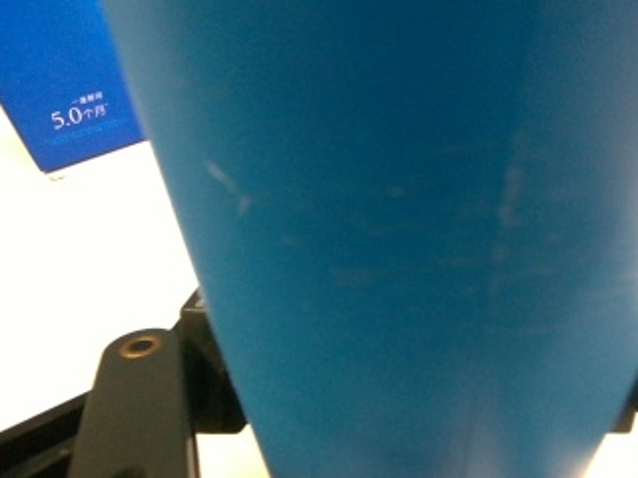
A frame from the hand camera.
Input: If you stretched a string from the spot at pixel <90, 365> straight to the spot at pixel <108, 251>, how long would it be? Tell me briefly.
Output: Estimated: 2.7 inches.
Input: Compare the depth of the spot at pixel <34, 132> and the spot at pixel <90, 365>; which is closer to the camera? Answer in a sentence.
Output: Pretty sure it's the spot at pixel <90, 365>.
Input: Checking: how far is the spot at pixel <176, 289> from my camera right now? Tell me briefly.
Output: 7.7 inches or so.
Input: I'd like the distance from the camera to the spot at pixel <32, 277>. Tell me briefly.
Output: Roughly 8.4 inches from the viewpoint.
Input: Give me the range from the camera to the spot at pixel <12, 156>. Tell me briefly.
Output: Maybe 12.5 inches.
Input: Is the spot at pixel <108, 251> more distant from the camera than 4 inches? Yes or no?
Output: yes
Input: From this vantage point, how far off is the spot at pixel <335, 403>? Answer in a sentence.
Output: Its depth is about 2.2 inches.
